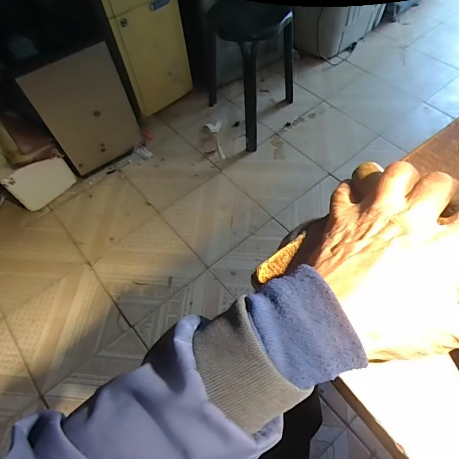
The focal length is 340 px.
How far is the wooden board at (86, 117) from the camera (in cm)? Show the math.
Edge pixels: (58, 59), (110, 162)
True size: about 37.0 cm
Size in pixels = sqrt((110 - 58)^2 + (162 - 59)^2) = 115 px
Distance from the camera = focal length * true size / size in pixels = 340 * 37.0 / 115 = 109.4 cm
